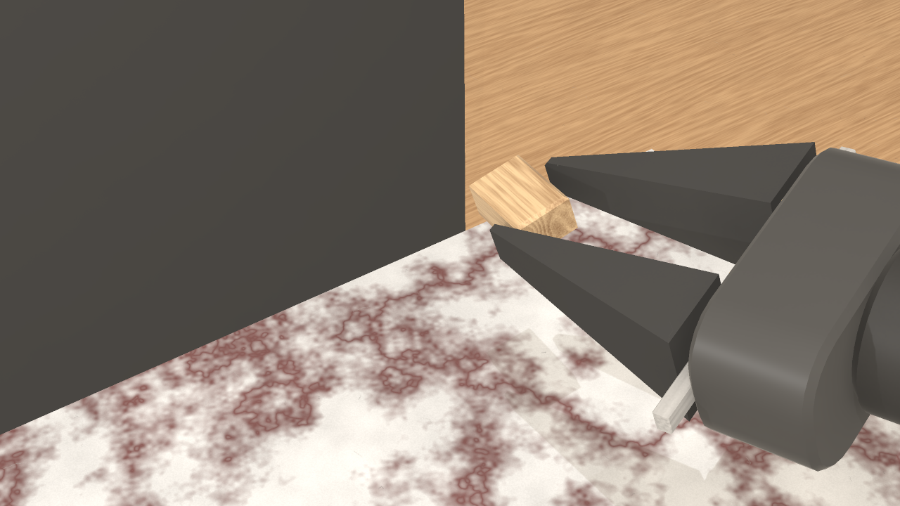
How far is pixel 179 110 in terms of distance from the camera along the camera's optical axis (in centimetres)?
99.7

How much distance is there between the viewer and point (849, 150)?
19.30 inches

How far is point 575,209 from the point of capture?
0.89 metres

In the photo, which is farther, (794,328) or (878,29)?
(878,29)

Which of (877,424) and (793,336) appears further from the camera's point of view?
(877,424)

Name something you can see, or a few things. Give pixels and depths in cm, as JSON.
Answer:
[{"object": "block", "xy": [523, 200], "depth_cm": 51.2}]

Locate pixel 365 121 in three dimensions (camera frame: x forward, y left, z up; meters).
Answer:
(1.104, 0.066, 0.103)

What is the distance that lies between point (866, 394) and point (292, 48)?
26.57 inches

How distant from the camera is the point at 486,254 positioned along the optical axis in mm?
857

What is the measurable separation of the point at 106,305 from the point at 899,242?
741 mm

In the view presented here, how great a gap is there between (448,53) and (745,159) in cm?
65.5

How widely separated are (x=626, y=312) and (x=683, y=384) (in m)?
0.03

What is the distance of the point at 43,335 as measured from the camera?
1.04 metres

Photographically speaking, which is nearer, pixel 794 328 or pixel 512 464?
pixel 794 328

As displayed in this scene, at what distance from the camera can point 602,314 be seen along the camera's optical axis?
0.47m

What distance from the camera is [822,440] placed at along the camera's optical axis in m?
0.42

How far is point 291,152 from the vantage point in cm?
107.8

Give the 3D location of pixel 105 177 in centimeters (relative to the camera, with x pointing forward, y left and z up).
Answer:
(99.2, 24.1, 5.3)
